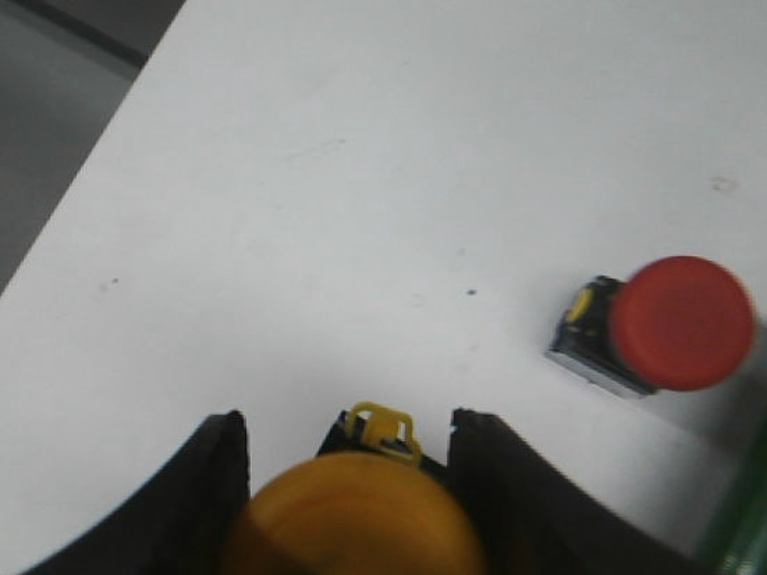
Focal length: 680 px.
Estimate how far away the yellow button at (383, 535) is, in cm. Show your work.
True size ≈ 3.3 cm
Endpoints: (234, 535), (476, 535)
Size in the image = 476 - 234 = 242 px
Distance = focal length * true size / size in the image = 680 * 3.3 / 242 = 9.3 cm
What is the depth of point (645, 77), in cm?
27.7
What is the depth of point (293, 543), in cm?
9.2
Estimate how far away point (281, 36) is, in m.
0.286
